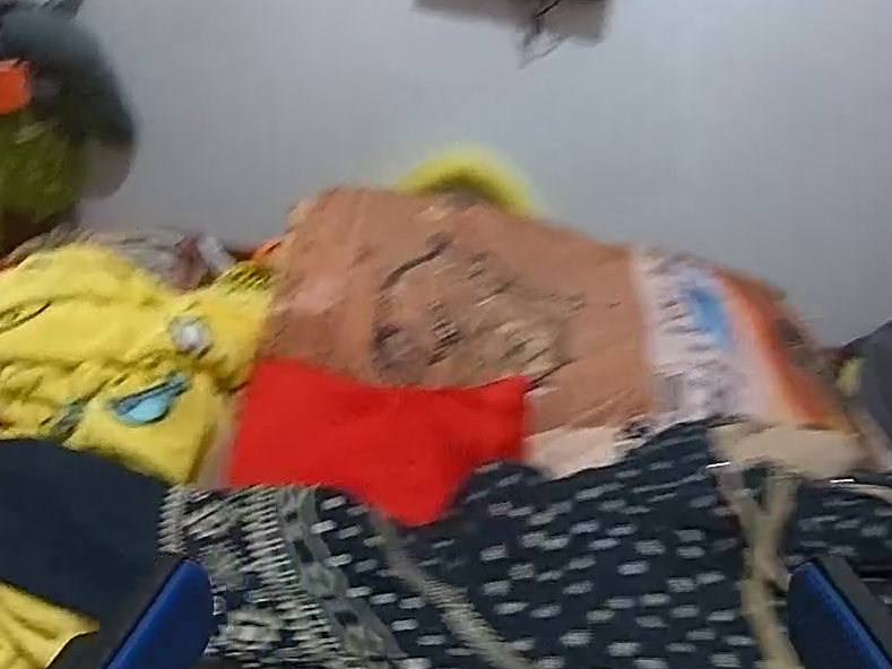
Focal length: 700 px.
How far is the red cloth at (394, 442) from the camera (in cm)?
53.0
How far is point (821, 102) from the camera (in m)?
1.43
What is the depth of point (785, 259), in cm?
161.9
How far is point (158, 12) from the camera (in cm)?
137.2
